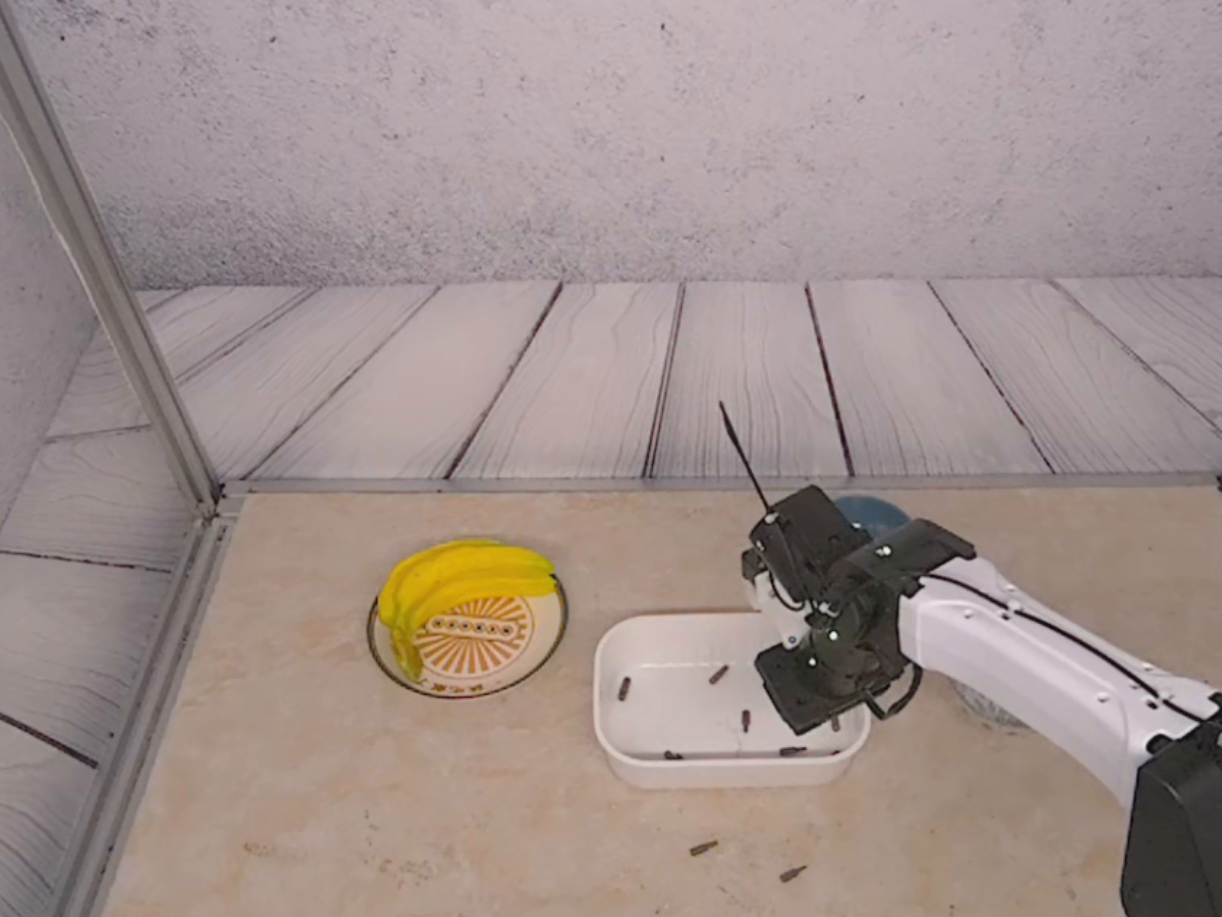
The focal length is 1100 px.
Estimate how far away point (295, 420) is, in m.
1.207
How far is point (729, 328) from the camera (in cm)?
111.8
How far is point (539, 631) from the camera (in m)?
1.100
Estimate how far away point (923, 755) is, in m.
1.010
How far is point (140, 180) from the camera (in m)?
0.988
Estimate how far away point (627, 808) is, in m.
0.979
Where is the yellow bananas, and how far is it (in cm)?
(421, 582), 107.5 cm
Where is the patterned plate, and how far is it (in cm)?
(469, 649), 108.3 cm
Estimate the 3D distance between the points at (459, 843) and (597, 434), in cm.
47.9
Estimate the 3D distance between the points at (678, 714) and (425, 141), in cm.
56.4
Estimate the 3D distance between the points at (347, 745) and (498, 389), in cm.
40.3
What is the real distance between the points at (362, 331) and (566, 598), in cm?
34.5
